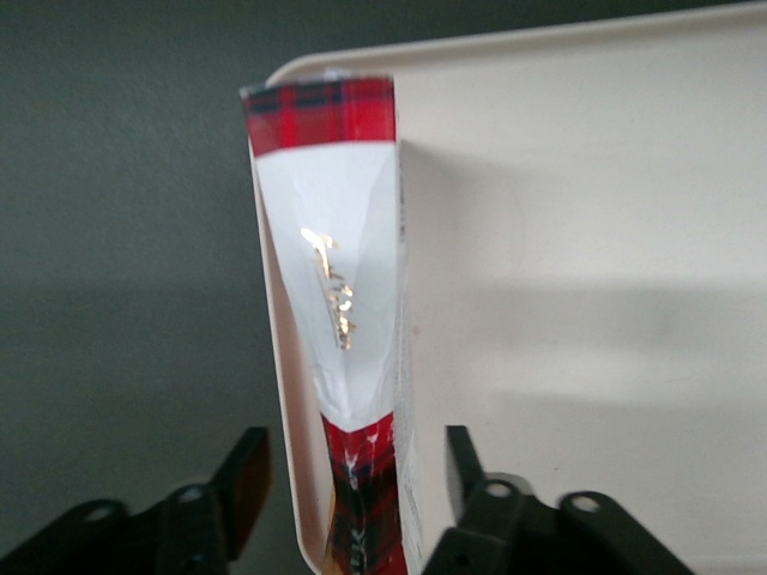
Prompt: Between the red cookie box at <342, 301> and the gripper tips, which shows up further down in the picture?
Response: the gripper tips

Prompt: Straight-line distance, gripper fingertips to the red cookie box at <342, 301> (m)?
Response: 0.063 m

